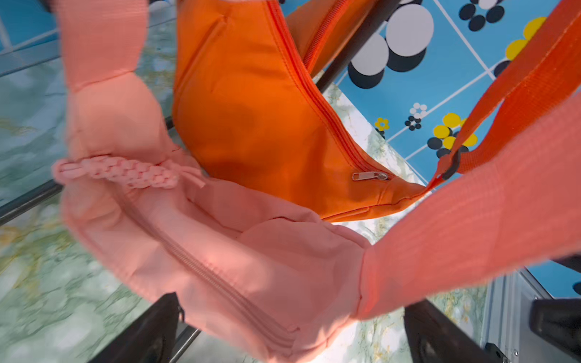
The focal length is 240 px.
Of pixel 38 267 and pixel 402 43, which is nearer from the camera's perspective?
pixel 38 267

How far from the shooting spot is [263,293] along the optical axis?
6.04 inches

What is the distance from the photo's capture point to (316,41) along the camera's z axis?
240 mm

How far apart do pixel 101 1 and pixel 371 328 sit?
410mm

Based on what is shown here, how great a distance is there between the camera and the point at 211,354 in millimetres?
254

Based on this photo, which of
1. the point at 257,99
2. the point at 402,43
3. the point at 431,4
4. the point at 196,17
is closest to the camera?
the point at 196,17

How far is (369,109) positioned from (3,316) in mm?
604

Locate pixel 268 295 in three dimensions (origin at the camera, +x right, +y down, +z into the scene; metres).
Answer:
(-0.013, 0.066, 0.153)

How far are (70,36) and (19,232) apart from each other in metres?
0.21

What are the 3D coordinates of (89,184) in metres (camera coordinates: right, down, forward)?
(-0.131, 0.002, 0.156)

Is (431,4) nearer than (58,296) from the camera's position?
No

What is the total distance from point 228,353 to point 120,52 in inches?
10.65

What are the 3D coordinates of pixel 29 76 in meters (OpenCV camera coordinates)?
(-0.289, -0.108, 0.257)

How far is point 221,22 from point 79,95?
0.319 feet

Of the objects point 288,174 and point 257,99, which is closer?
point 257,99

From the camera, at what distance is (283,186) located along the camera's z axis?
11.02 inches

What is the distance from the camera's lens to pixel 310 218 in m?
0.20

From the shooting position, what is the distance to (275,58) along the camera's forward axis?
0.610 feet

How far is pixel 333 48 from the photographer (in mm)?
261

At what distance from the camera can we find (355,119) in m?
0.48

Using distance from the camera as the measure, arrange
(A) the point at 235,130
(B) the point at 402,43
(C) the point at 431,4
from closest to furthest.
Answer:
(A) the point at 235,130, (C) the point at 431,4, (B) the point at 402,43

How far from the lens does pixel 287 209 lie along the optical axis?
21.7cm

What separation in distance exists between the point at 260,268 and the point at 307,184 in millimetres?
132
